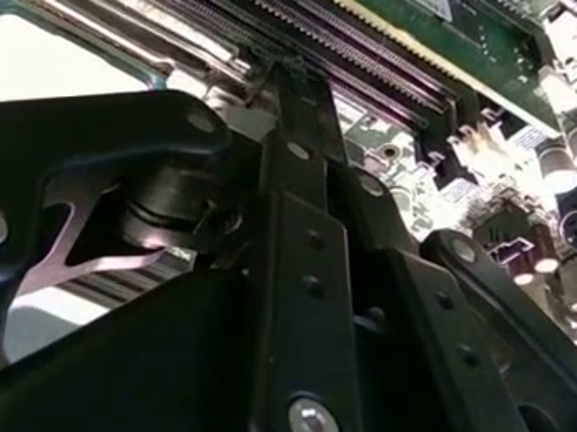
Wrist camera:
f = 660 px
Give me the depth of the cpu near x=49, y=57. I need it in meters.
Approximately 0.146 m
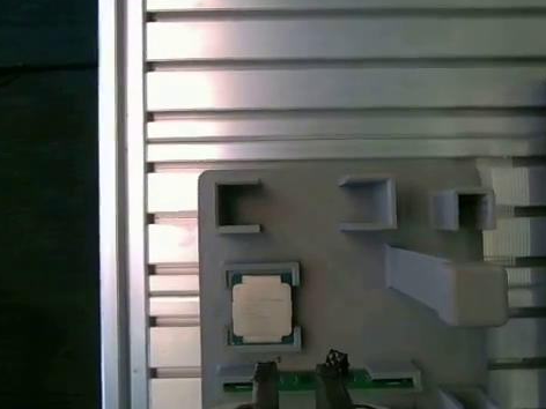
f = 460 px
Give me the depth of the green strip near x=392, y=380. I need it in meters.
Approximately 0.328 m
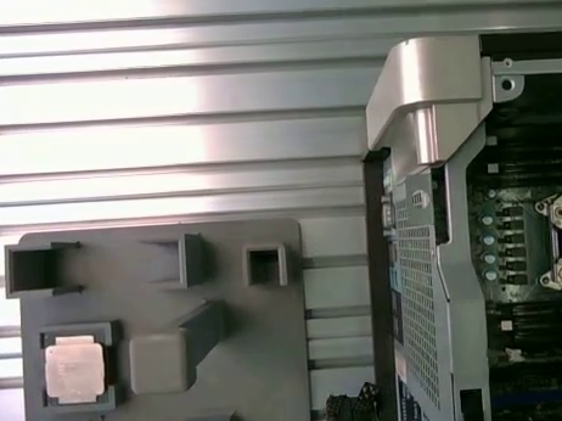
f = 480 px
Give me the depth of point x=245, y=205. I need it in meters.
Approximately 0.386 m
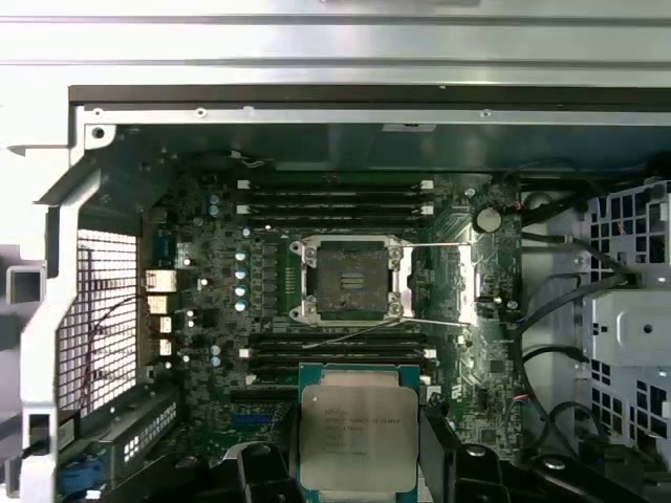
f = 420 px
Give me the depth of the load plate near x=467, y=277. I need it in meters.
Approximately 0.300 m
